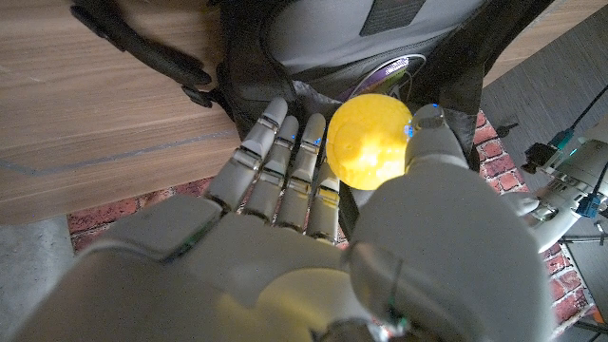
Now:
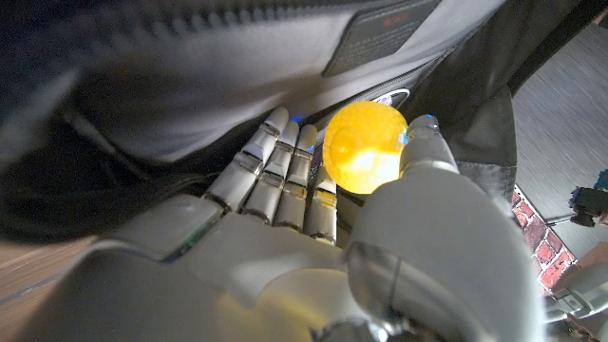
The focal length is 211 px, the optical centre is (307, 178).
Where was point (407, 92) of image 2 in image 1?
[423, 58]
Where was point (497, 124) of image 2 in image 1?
[478, 88]
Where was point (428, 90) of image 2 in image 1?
[442, 59]
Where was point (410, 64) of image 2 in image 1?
[428, 34]
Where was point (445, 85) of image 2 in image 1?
[453, 56]
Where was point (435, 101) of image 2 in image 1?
[445, 68]
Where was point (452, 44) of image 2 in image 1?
[460, 21]
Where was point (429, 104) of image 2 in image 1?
[441, 71]
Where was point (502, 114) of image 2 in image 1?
[483, 80]
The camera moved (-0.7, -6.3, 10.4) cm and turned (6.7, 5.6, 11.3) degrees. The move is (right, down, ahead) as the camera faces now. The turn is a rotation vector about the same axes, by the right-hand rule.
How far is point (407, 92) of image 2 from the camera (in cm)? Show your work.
In image 1: (423, 58)
Lens distortion: small, but non-square pixels can throw off triangulation
Estimated depth ≈ 25.8 cm
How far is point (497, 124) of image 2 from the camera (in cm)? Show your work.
In image 1: (478, 88)
Lens distortion: small, but non-square pixels can throw off triangulation
Estimated depth ≈ 19.2 cm
